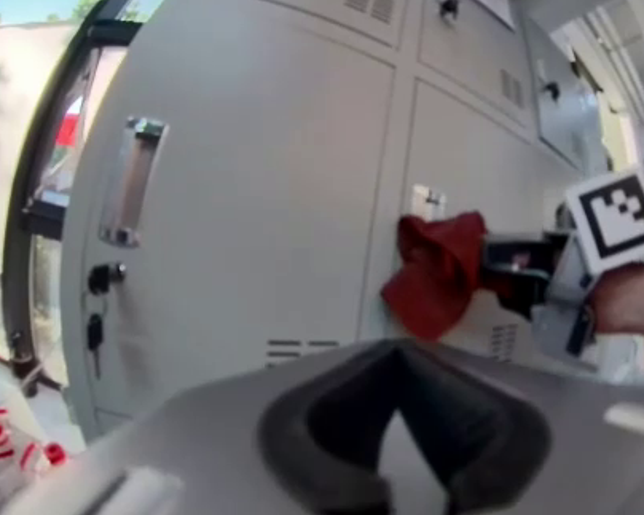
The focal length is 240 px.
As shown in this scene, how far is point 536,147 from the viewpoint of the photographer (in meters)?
0.292

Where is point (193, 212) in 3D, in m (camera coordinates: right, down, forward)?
(-0.111, -0.035, 0.204)

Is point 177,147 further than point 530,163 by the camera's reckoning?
No

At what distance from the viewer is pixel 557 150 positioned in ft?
1.016

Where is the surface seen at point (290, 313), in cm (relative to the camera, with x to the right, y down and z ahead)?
(-2.9, 5.1, 22.6)

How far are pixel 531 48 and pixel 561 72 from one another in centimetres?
18.0

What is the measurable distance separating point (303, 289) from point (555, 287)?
0.210 metres

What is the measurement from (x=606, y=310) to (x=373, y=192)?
0.242 m

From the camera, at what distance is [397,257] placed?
0.803ft

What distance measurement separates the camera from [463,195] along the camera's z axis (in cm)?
25.9

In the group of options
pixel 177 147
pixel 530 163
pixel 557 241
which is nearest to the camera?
pixel 557 241

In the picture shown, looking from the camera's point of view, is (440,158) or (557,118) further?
(557,118)

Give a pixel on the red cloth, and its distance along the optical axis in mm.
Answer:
[432, 270], 208 mm

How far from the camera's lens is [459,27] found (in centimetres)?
24.4

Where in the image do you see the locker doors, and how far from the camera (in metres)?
(263,230), 0.217 metres

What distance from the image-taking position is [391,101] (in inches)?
9.09

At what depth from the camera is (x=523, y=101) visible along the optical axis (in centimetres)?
28.2

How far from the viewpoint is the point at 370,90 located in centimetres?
22.5

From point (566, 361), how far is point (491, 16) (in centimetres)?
61.9
